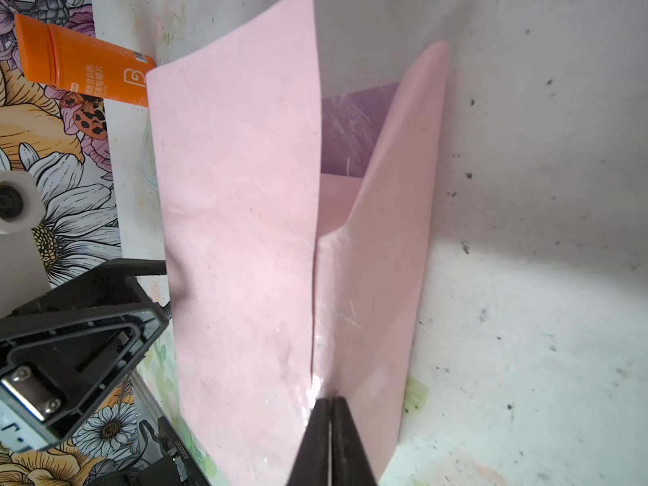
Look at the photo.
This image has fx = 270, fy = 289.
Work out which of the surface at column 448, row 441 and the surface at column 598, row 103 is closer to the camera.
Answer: surface at column 598, row 103
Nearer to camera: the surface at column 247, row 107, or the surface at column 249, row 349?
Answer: surface at column 247, row 107
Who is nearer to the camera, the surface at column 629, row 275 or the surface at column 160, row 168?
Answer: surface at column 629, row 275
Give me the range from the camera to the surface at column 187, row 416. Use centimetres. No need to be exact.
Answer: 18
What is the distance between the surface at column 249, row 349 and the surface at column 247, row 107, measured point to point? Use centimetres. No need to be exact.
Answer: 9
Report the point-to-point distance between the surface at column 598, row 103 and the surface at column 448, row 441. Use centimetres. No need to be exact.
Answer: 16
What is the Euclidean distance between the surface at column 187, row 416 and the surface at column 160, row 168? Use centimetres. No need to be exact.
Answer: 15
